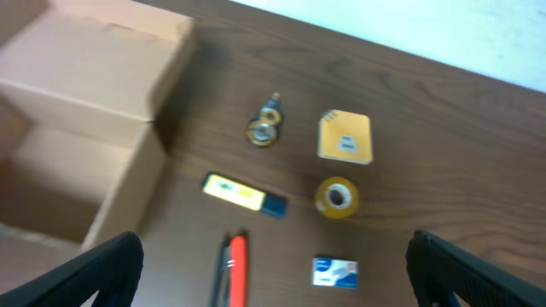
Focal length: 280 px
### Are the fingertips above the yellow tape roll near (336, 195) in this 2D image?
no

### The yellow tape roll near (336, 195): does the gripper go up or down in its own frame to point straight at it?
down

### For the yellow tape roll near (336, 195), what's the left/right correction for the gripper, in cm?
8.9 cm right

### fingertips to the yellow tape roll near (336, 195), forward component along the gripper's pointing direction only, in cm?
24.9 cm

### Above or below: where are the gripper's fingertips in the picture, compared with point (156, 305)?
above

